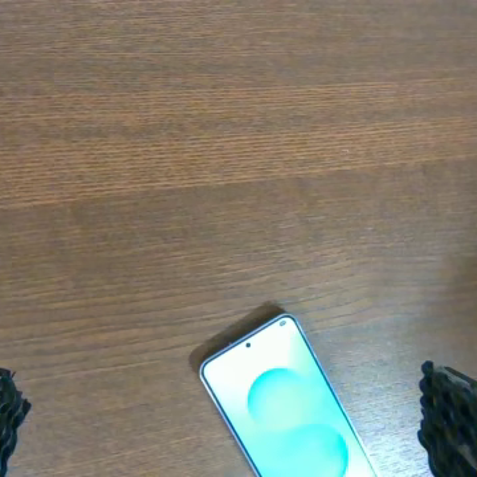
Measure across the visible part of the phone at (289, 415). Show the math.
Real size ≈ 6.8 cm
Edge pixels: (239, 442), (333, 392)
Size in pixels = √((333 − 239)² + (442 − 392)²) = 106 px
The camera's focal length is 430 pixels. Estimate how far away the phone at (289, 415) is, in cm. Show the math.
Depth = focal length × real size ÷ size in pixels = 430 × 6.8 ÷ 106 = 27.6 cm
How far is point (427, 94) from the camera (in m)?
0.305
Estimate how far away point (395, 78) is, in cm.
29.9
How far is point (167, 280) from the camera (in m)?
0.267
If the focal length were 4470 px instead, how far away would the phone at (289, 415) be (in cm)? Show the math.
Depth = focal length × real size ÷ size in pixels = 4470 × 6.8 ÷ 106 = 286.8 cm
